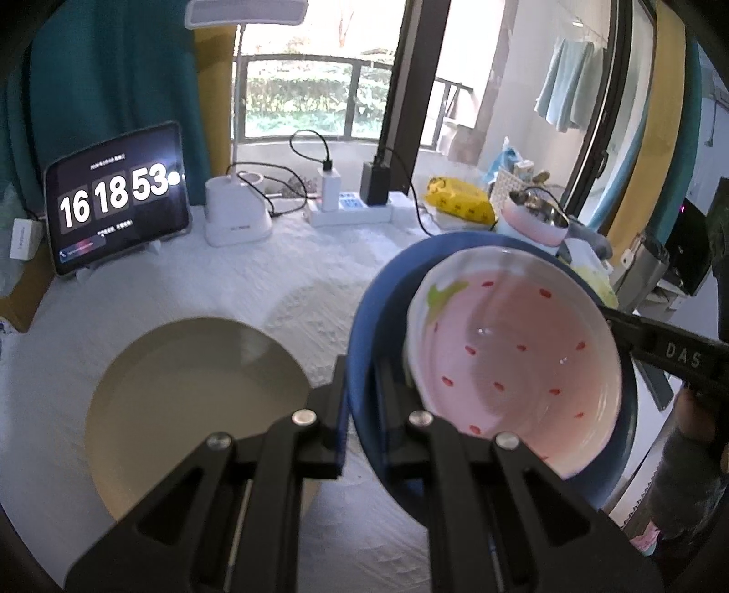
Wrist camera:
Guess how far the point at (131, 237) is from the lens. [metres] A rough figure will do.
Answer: approx. 0.29 m
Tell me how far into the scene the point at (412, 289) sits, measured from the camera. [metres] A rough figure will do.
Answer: approx. 0.13 m
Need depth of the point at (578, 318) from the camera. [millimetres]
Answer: approx. 125 mm
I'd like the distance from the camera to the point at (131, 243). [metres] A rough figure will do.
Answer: approx. 0.29 m
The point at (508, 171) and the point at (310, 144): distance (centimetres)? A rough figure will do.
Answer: approx. 160 cm
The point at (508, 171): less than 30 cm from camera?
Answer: no
